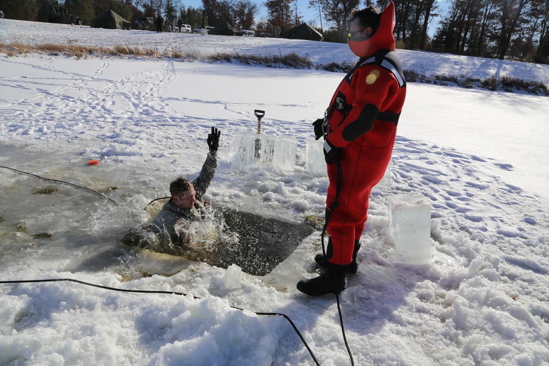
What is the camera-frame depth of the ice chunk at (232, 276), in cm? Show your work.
Edge pixels: (232, 264), (232, 289)
True span across the line of sight ≈ 17.0 cm
Apparent span = 289 - 264 = 25 px
Focal length ≈ 350 px
Distance = focal length × true span / apparent span = 350 × 17.0 / 25 = 238.0 cm
